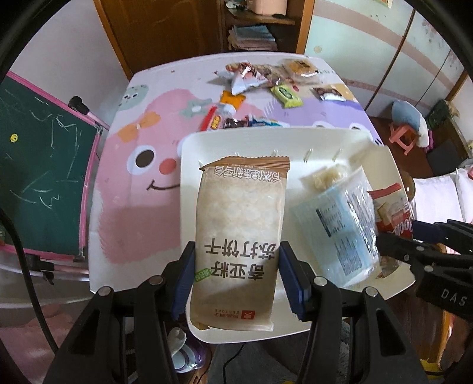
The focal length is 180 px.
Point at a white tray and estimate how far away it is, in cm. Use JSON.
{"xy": [354, 148], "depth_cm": 26.2}
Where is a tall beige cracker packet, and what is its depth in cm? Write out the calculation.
Location: (242, 192)
Edge pixels: (195, 238), (278, 246)
Apparent size = sqrt((278 - 195)^2 + (246 - 238)^2) = 83 px
True size ≈ 5.2 cm
Depth = focal length * true size / apparent size = 180 * 5.2 / 83 = 11.3 cm
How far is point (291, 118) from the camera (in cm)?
33.3
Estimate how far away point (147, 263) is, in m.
0.25
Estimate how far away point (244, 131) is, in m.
0.22
